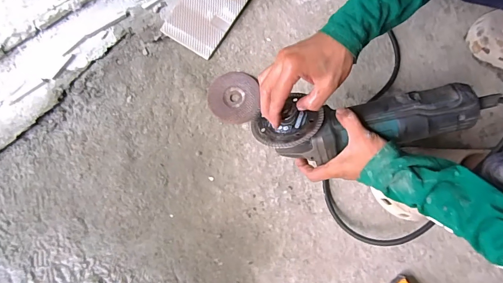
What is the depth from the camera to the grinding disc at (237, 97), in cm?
63.4
